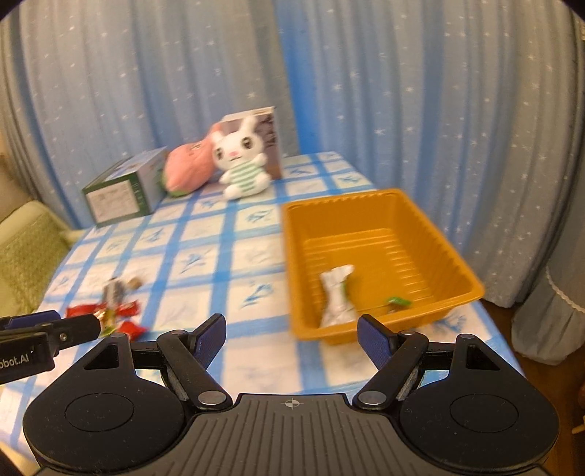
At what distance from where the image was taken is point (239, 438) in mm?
45

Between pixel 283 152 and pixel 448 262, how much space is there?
27.54 inches

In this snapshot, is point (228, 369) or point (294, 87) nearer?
point (228, 369)

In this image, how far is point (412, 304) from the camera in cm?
33.6

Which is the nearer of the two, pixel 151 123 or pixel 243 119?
pixel 243 119

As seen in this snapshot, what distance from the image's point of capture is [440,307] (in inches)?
9.67

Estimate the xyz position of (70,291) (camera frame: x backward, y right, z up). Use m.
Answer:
(-0.444, -0.478, -0.082)

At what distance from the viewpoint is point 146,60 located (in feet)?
2.380

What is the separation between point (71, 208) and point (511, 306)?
245.6 centimetres

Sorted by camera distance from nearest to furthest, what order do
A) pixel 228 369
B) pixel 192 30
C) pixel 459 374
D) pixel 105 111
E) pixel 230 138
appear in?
pixel 459 374, pixel 228 369, pixel 230 138, pixel 192 30, pixel 105 111

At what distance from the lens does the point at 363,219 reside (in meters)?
0.469

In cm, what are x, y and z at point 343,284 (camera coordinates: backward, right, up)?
(-35.1, 6.6, -4.0)

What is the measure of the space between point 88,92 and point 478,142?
1.566 meters

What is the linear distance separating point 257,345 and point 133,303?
22.7 cm

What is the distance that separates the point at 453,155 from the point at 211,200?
2.696ft

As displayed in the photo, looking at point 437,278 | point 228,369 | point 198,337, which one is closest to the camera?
point 198,337

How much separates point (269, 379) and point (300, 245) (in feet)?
0.712

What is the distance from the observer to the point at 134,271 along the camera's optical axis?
47.4 cm

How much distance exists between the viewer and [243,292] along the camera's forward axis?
15.79 inches

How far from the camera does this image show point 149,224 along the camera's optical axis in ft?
2.025

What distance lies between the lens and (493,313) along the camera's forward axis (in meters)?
1.103

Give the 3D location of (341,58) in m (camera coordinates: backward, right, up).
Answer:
(-0.669, 0.150, 0.593)
